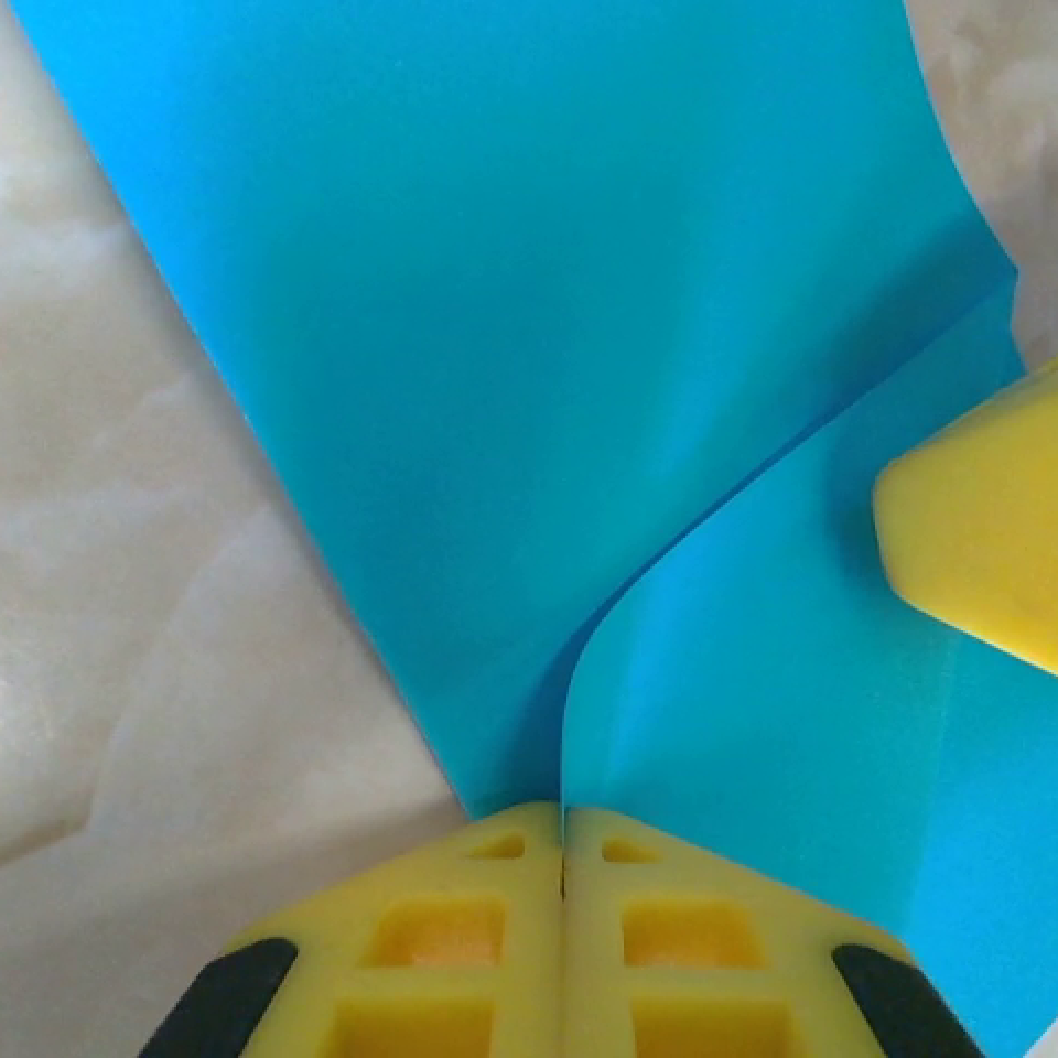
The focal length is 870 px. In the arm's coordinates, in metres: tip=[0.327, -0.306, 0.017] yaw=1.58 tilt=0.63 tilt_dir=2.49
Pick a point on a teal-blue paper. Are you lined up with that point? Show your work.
Teal-blue paper: at (519, 270)
Where the gripper would land, going straight down: (558, 848)
Error right in the image: about -0.006 m
Error up in the image: about 0.062 m
Image right, in the arm's axes = (cos(yaw), sin(yaw)) = (cos(1.58), sin(1.58)) = (-0.009, 1.000)
Image up, in the arm's axes = (-sin(yaw), cos(yaw)) = (-1.000, -0.009)
Move = error right * image right + error up * image up = -0.006 * (-0.009, 1.000) + 0.062 * (-1.000, -0.009) = (-0.062, -0.007) m
Target = tip + move = (0.327, -0.306) + (-0.062, -0.007) = (0.265, -0.313) m
Distance to move = sqrt((-0.062)^2 + (-0.007)^2) = 0.062 m
Lined up (within 0.02 m)? 0.062 >= 0.02, so no
